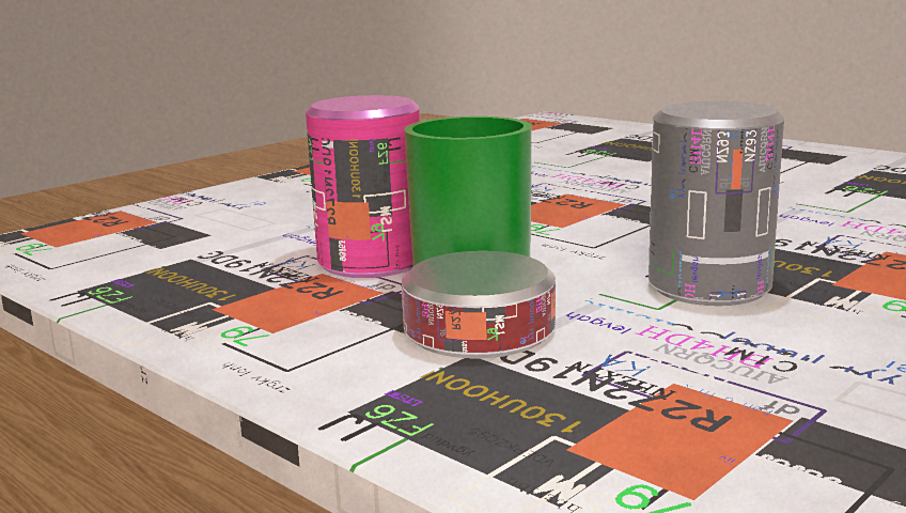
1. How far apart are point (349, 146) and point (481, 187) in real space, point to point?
9.4cm
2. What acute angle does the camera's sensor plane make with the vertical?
18°
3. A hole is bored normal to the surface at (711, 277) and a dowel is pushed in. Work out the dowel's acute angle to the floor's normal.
90°
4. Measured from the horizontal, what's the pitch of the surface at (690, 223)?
90°
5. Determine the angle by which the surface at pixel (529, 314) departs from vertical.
0°
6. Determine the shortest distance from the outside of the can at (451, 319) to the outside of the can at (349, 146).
6.9cm
